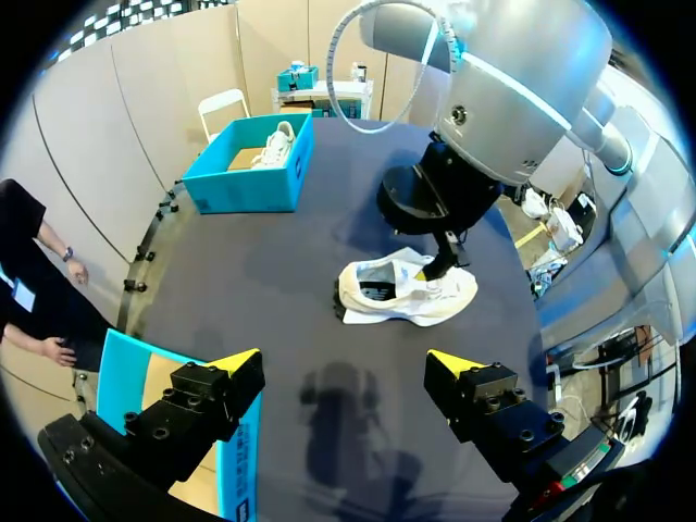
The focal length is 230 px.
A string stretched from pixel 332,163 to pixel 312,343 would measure 56 cm.
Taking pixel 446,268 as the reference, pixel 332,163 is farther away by 45 cm.
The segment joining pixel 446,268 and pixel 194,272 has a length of 53 cm.
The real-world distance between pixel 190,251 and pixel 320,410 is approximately 49 cm.
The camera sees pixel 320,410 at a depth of 34 cm.
